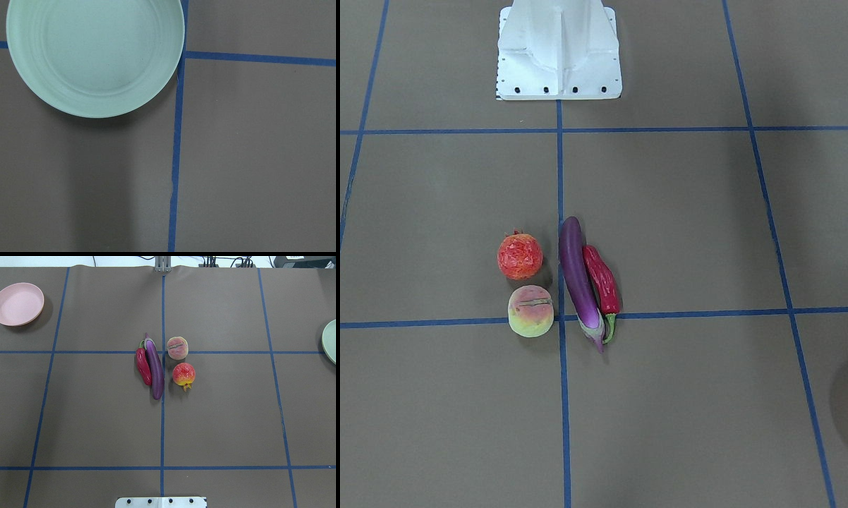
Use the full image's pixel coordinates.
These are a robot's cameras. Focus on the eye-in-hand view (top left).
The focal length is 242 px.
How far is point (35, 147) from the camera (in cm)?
34.6
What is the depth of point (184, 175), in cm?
35.6
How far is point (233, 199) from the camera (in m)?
0.360
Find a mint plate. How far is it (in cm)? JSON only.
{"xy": [95, 52], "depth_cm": 33.7}
